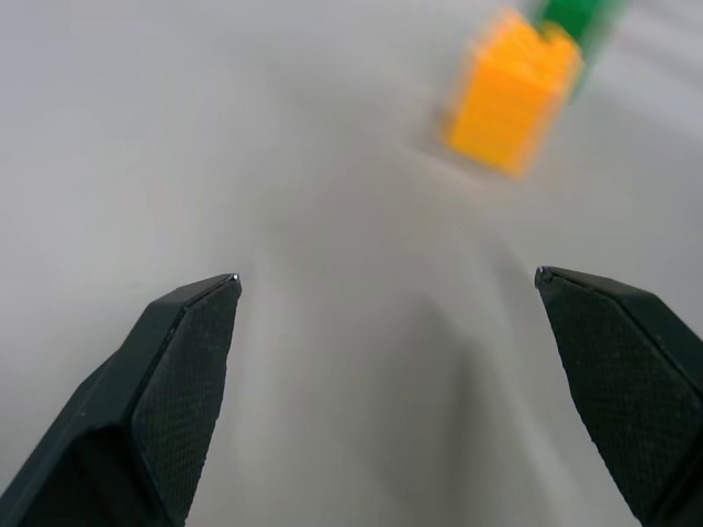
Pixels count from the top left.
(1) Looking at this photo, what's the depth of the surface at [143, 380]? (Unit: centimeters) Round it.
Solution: about 6cm
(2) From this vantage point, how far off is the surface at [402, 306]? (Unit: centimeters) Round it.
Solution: about 12cm
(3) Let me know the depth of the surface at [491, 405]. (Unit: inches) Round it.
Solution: about 4in
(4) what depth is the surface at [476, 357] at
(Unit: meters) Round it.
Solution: about 0.12m
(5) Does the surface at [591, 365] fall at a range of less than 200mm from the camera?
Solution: yes
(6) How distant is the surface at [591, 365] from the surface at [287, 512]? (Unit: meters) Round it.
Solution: about 0.07m
